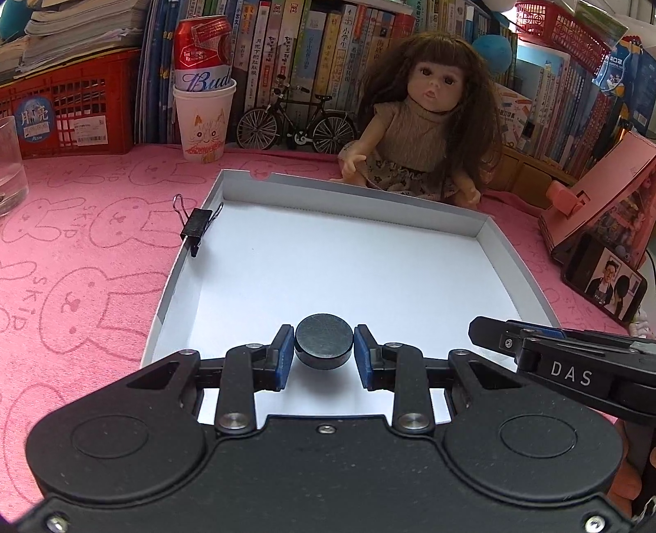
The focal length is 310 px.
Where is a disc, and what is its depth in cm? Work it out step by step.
Pixel: (324, 340)
Edges: (323, 313), (323, 370)
Size in the image = 370 - 313 = 57 px
Physical size ~ 3.1 cm
Distance from the camera = focal length * physical size / size in the image = 310 * 3.1 / 57 = 16.9 cm
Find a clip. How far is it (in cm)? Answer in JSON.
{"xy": [197, 226], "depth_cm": 20.1}
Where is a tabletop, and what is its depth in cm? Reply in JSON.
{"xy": [82, 254], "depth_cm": 19.7}
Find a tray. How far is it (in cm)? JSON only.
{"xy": [513, 263], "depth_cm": 27.5}
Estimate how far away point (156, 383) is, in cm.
7.9
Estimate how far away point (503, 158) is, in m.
0.438
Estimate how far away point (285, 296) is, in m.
0.216
